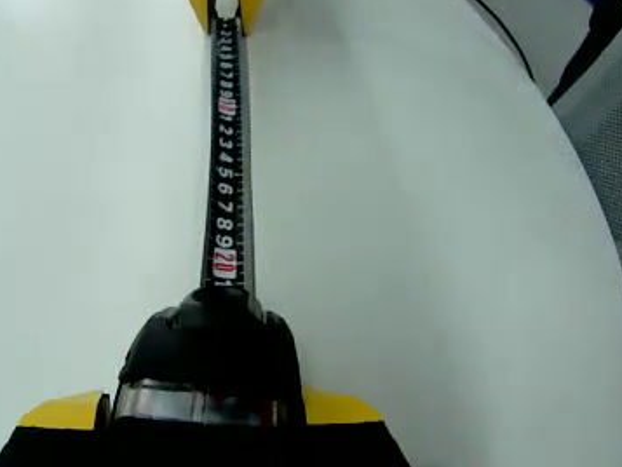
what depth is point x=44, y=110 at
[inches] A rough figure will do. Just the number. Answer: 8
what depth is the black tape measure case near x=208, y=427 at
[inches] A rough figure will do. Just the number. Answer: 3
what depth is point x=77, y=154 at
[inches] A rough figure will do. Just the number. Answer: 7
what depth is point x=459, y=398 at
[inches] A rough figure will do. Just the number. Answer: 6
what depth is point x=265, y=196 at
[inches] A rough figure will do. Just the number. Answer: 8
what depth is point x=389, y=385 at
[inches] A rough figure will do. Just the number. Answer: 6
